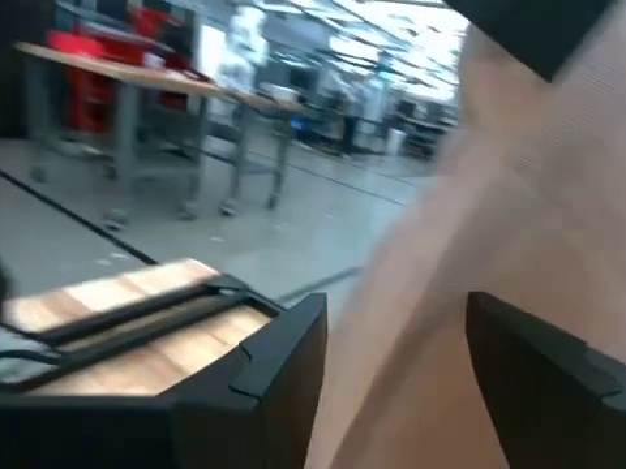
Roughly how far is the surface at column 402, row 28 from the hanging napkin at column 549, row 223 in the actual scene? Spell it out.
eighteen feet
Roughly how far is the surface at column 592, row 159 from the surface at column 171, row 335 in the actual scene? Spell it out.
two feet
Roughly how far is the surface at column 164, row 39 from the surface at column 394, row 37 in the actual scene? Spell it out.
nine feet
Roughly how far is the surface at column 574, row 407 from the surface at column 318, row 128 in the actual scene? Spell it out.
twenty feet
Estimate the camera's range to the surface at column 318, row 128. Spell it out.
nineteen feet
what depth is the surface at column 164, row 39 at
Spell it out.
fourteen feet
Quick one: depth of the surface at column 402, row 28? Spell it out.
sixteen feet
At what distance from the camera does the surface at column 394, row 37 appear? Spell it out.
seventeen feet
